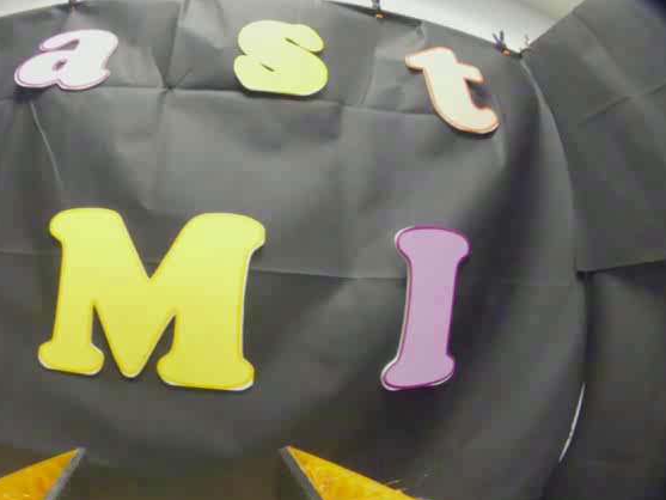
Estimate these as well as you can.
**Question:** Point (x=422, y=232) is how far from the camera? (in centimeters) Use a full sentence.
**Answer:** Point (x=422, y=232) sits 69.0 centimeters from the camera.

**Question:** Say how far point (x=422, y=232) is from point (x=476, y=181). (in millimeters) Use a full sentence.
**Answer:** Point (x=422, y=232) and point (x=476, y=181) are 250 millimeters apart.

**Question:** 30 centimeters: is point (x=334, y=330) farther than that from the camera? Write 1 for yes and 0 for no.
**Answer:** 1

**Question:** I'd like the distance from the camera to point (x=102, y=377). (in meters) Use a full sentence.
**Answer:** Looking through the camera, point (x=102, y=377) is about 0.469 meters away.

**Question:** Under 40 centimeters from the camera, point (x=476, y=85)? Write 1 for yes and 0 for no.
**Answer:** 0

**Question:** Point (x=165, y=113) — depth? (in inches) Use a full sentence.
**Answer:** Point (x=165, y=113) appears at a camera distance of 26.5 inches.

